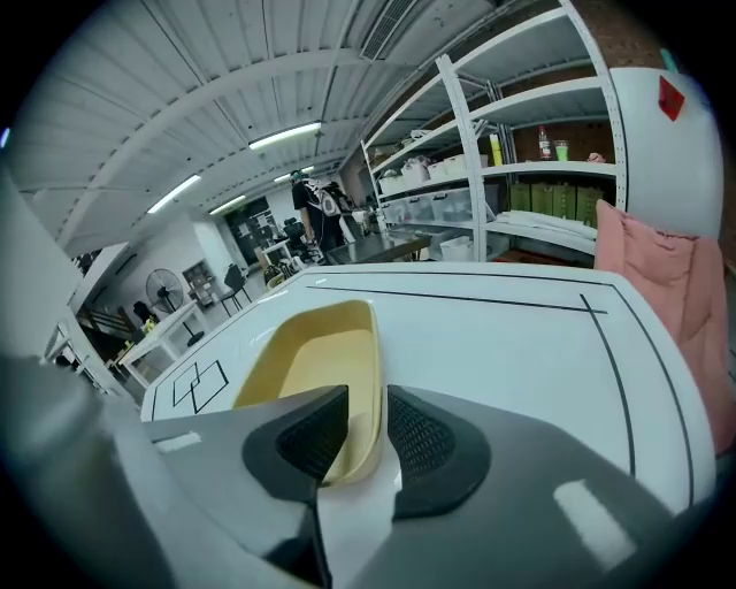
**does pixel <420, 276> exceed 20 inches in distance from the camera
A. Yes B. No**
B

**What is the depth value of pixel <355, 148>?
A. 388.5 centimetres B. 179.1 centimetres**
A

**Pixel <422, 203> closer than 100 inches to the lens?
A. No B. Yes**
B

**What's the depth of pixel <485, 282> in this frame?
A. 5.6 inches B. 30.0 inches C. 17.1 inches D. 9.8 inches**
D

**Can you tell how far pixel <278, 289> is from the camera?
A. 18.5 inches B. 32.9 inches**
A

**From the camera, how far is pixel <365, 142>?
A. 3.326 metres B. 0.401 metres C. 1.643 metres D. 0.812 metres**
A

